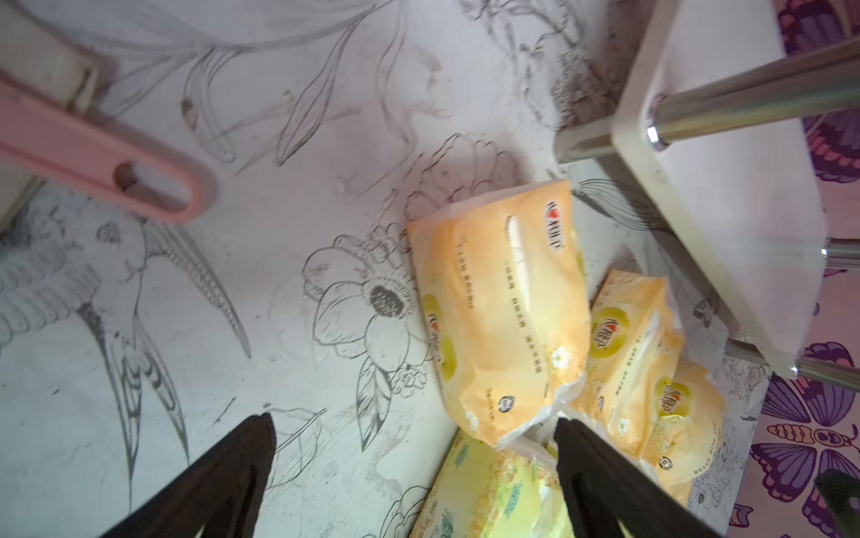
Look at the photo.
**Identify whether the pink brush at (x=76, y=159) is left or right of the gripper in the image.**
Left.

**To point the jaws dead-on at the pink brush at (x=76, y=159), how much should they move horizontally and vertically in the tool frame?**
Left 12.3 centimetres, then up 7.0 centimetres.

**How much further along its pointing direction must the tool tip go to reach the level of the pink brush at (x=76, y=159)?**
5.1 centimetres.

